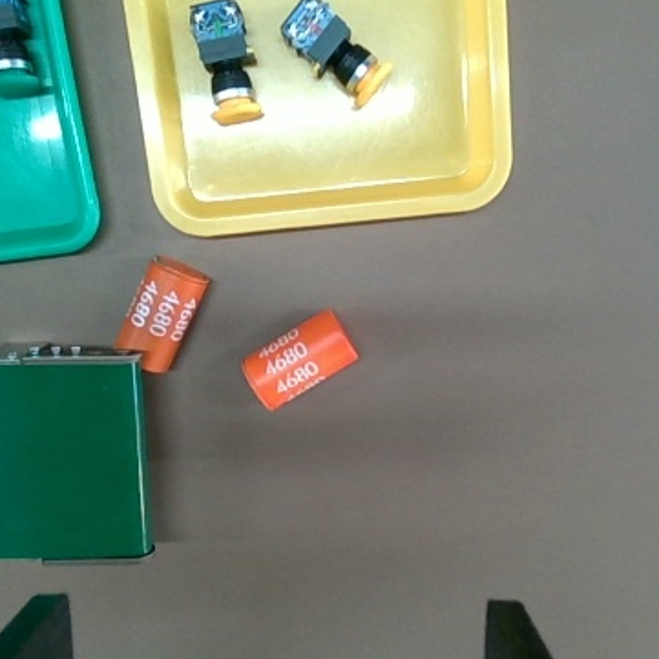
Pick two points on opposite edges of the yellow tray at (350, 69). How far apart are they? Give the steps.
Actual span ≈ 26.3 cm
Opposite edges: (137, 79), (506, 62)
Apparent span = √((506 - 137)² + (79 - 62)²) = 369 px
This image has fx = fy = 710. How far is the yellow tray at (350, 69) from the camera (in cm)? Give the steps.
Depth = focal length × actual span / apparent span = 710 × 26.3 / 369 = 50.6 cm
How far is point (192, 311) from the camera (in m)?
0.531
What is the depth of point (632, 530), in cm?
61.7
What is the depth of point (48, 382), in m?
0.498
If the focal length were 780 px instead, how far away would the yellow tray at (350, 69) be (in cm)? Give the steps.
Depth = focal length × actual span / apparent span = 780 × 26.3 / 369 = 55.6 cm
